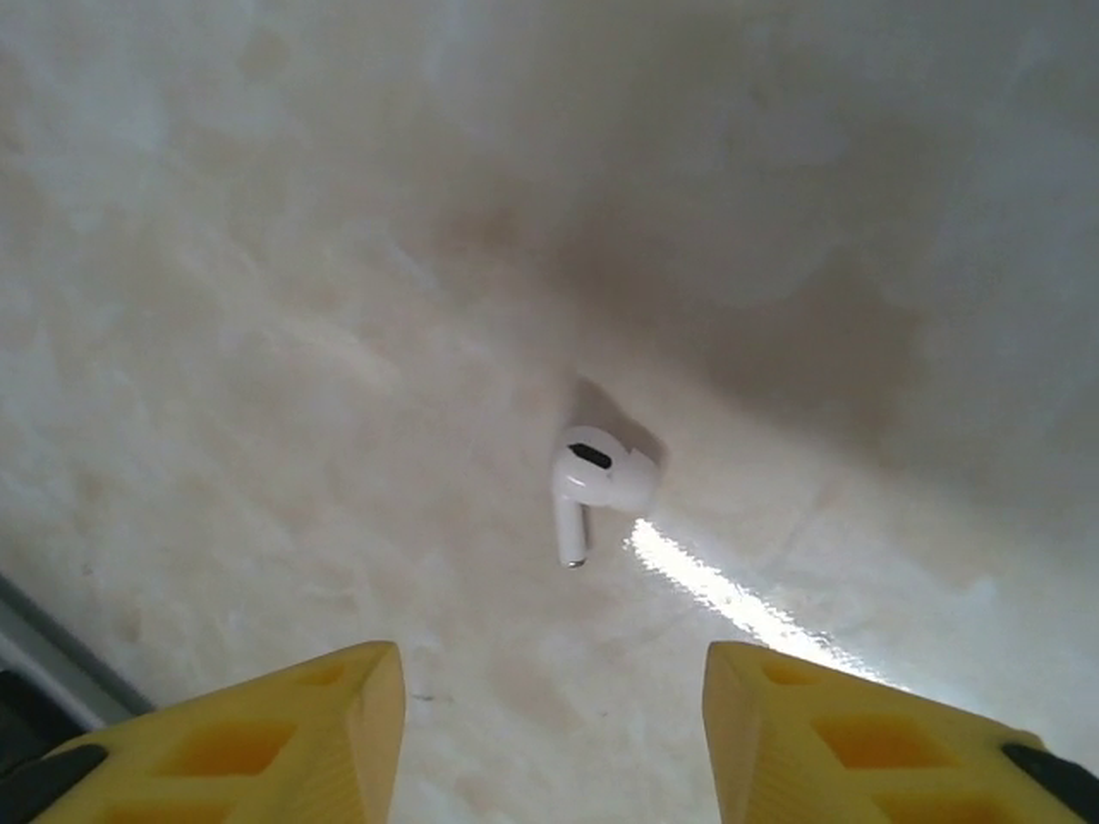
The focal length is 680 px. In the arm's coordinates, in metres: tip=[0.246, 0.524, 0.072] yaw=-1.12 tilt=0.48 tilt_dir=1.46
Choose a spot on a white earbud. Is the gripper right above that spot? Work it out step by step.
White earbud: pixel (600, 481)
Where the gripper would land: (659, 534)
Offset right in the picture ~ -0.010 m
Offset up in the picture ~ 0.014 m
Picture right, in the arm's axes = (cos(yaw), sin(yaw)) = (cos(-1.12), sin(-1.12)) = (0.436, -0.900)
Picture up, in the arm's axes = (-sin(yaw), cos(yaw)) = (0.900, 0.436)
Move = offset right * picture right + offset up * picture up = -0.010 * (0.436, -0.900) + 0.014 * (0.900, 0.436) = (0.008, 0.015) m
Target = tip + move = (0.246, 0.524) + (0.008, 0.015) = (0.254, 0.539) m
Length of the move = sqrt(0.008**2 + 0.015**2) = 0.017 m
Lined up (within 0.02 m)? 0.017 < 0.02, so yes
